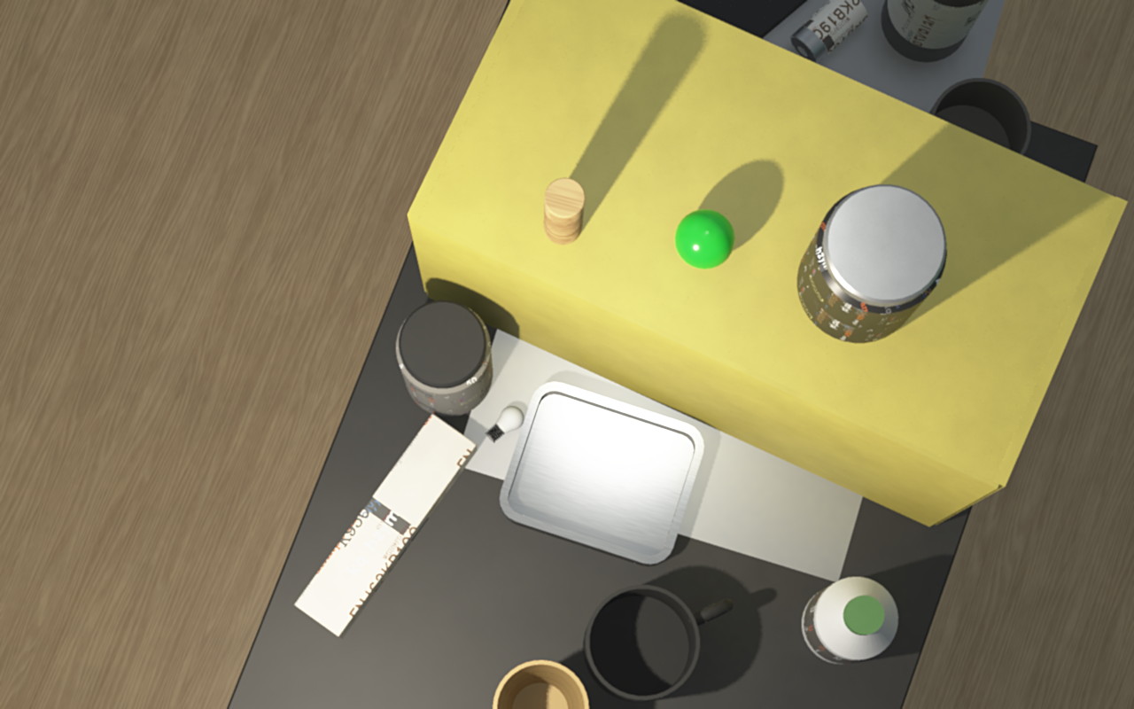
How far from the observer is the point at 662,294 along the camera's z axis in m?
1.678

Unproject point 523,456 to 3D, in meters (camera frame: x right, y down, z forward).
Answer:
(-0.036, 0.085, 1.941)

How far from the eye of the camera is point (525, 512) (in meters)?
1.933

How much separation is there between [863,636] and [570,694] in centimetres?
23.8

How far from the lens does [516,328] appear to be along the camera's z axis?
1.915 metres

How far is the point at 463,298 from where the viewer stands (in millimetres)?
1891

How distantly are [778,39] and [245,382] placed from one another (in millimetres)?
978

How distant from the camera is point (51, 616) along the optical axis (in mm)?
2704

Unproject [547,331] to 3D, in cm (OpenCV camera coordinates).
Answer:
(-1.6, -1.9, 186.4)

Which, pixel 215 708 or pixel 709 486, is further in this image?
pixel 215 708

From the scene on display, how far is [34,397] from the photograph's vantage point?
274.6 cm

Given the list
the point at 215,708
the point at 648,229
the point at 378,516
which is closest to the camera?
the point at 648,229

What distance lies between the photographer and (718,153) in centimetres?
169.6

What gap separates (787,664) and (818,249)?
482 millimetres

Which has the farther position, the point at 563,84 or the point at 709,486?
the point at 709,486

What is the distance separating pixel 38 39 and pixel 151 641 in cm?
73.4

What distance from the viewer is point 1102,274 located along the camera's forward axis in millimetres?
2791

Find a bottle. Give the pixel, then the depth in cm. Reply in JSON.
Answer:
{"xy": [850, 620], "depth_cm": 178.6}
